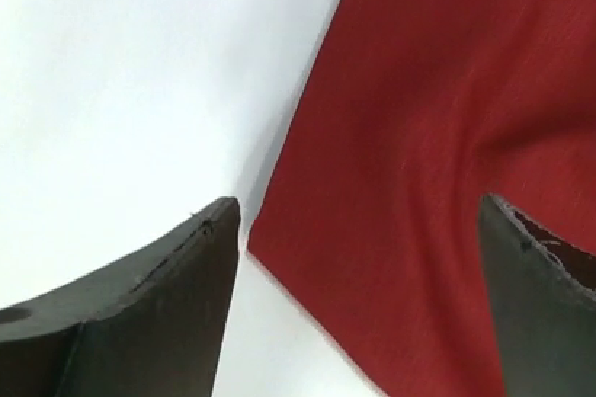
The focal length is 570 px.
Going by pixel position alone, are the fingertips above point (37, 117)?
No.
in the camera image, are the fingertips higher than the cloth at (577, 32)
No.
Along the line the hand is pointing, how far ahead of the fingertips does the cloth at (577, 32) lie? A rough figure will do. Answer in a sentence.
Counting only the direction the gripper points, the cloth at (577, 32) is ahead of the jaw tips by 116 mm.
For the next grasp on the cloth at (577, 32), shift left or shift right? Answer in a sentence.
Relative to the gripper, the cloth at (577, 32) is on the right.
